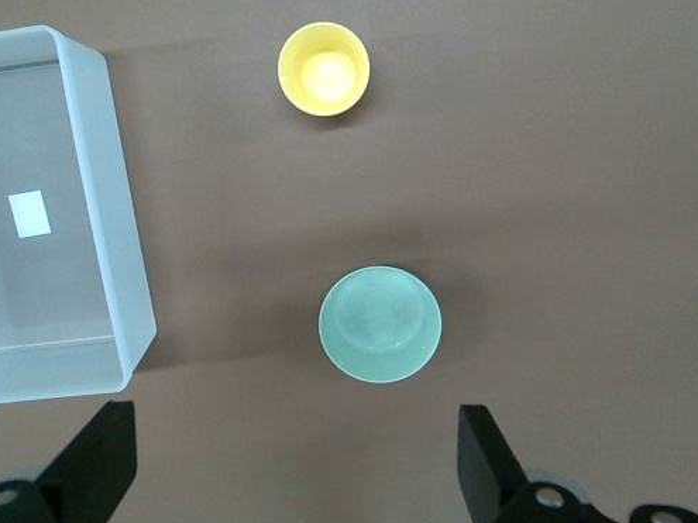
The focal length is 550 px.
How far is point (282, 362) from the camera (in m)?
0.587
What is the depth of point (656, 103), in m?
0.528
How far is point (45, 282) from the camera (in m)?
0.579
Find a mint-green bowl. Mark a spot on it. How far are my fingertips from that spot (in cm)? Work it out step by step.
Where the fingertips would meet: pixel (300, 412), depth: about 16.4 cm
Mint-green bowl: pixel (381, 320), depth: about 57.7 cm
Forward = object depth - fingertip depth = 57.7 - 16.4 = 41.3 cm
Right of the fingertips: about 6.0 cm
Down from the fingertips: about 5.8 cm
Distance = sqrt(forward^2 + right^2 + down^2) = sqrt(41.3^2 + 6.0^2 + 5.8^2) = 42.1 cm
